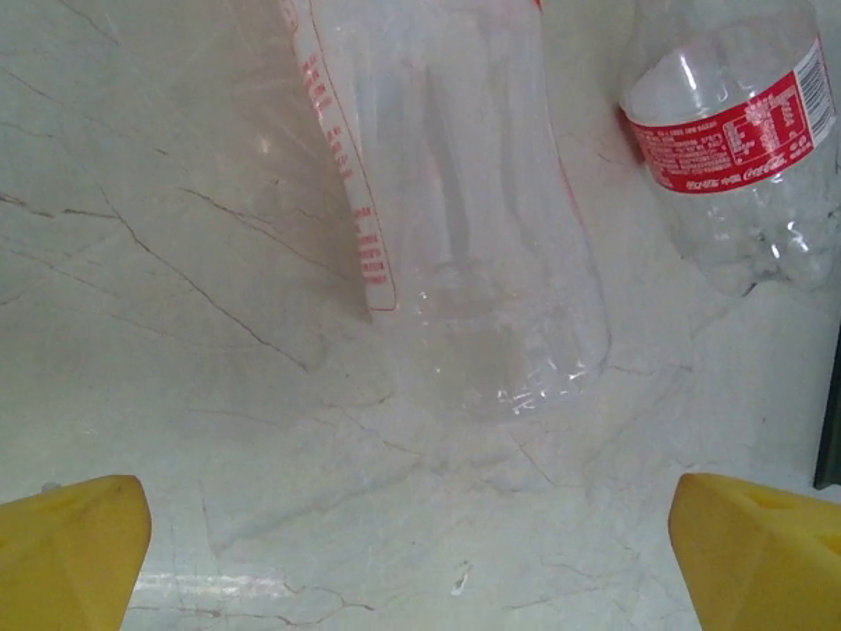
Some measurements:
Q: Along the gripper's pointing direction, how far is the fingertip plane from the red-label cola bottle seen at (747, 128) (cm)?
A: 11.3 centimetres.
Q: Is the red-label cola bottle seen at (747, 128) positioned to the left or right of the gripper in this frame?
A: Right.
